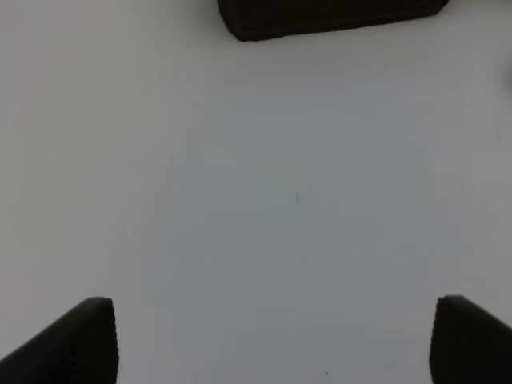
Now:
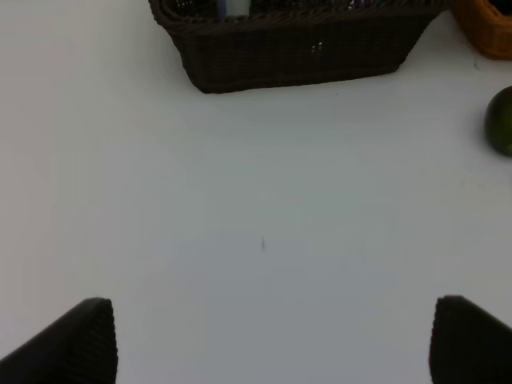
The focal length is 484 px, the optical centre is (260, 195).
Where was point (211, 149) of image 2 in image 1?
[249, 99]
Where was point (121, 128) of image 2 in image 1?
[161, 78]
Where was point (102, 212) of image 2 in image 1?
[148, 162]
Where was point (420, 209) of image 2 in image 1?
[456, 158]
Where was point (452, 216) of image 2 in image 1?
[488, 165]
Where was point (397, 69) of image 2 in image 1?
[438, 11]
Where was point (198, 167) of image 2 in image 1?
[236, 117]
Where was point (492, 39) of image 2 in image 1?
out of view
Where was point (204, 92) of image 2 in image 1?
[241, 40]
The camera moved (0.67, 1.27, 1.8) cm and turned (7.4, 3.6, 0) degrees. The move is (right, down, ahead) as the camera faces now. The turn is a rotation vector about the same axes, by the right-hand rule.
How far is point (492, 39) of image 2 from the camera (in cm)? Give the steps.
Same point in image 1: out of view, so can't triangulate
Estimated depth ≈ 55.0 cm
